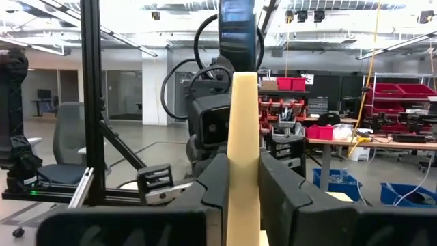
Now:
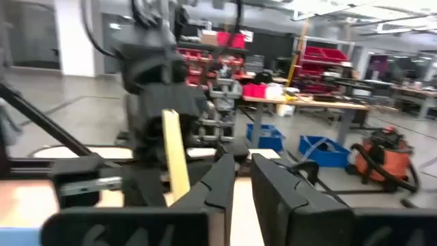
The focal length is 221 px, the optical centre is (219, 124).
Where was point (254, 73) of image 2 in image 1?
[318, 115]
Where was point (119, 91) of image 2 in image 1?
[185, 137]
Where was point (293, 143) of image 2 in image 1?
[374, 192]
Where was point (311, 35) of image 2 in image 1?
[383, 72]
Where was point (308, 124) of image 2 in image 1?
[391, 170]
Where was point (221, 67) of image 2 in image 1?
[283, 111]
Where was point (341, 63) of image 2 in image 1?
[427, 98]
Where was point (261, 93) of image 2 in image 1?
[327, 134]
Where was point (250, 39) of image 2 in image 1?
[312, 82]
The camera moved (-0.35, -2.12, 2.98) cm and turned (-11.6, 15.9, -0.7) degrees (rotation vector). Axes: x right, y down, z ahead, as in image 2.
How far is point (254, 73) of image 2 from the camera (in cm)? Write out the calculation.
In image 1: (318, 115)
Lens distortion: small
Corrected for the turn = (318, 115) rotated by (11.6, -15.9, 0.7) degrees = (253, 72)
Parallax in x = 253 - 254 = -1 px, too small to triangulate
Estimated depth ~ 393.1 cm
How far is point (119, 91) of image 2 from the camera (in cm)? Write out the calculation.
In image 1: (185, 137)
Lens distortion: small
Corrected for the turn = (185, 137) rotated by (11.6, -15.9, 0.7) degrees = (117, 90)
Parallax in x = 117 - 119 = -2 px, too small to triangulate
Estimated depth ~ 461.2 cm
